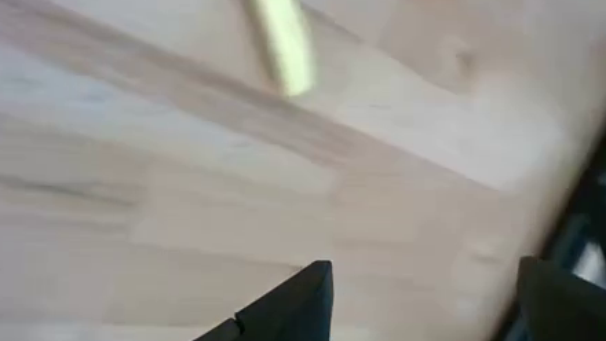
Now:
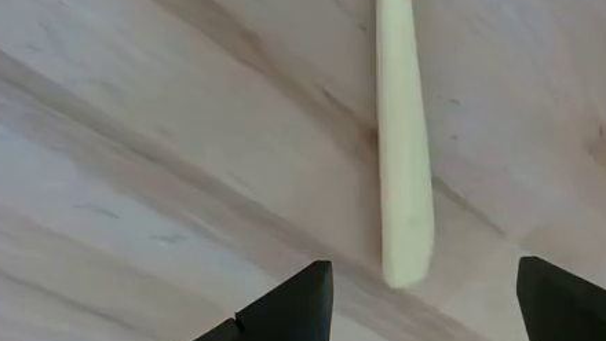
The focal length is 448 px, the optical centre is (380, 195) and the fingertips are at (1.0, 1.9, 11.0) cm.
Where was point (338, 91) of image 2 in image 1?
out of view
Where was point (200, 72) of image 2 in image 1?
out of view
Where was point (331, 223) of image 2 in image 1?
[221, 51]
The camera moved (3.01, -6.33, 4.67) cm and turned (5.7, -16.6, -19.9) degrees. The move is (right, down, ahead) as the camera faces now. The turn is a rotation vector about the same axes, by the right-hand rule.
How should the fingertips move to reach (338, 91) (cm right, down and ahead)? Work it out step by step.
Same point in image 1: out of view, so can't triangulate
Depth: about 14.5 cm
Right of the camera = (x - centre x) * depth / focal length = (338 - 380) * 14.5 / 448 = -1.4 cm
Down from the camera = (y - centre y) * depth / focal length = (91 - 195) * 14.5 / 448 = -3.4 cm
Offset = (right, down, depth) - fingertips = (-1.4, -3.4, 14.5) - (1.0, 1.9, 11.0) = (-2.4, -5.3, 3.5) cm
Between the fingers? no
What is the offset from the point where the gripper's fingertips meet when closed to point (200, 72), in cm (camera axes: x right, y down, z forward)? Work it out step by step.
Same point in image 1: out of view, so can't triangulate
Depth: about 13.3 cm
Right of the camera = (x - centre x) * depth / focal length = (200 - 380) * 13.3 / 448 = -5.3 cm
Down from the camera = (y - centre y) * depth / focal length = (72 - 195) * 13.3 / 448 = -3.7 cm
Offset = (right, down, depth) - fingertips = (-5.3, -3.7, 13.3) - (1.0, 1.9, 11.0) = (-6.3, -5.6, 2.3) cm
Between the fingers? no
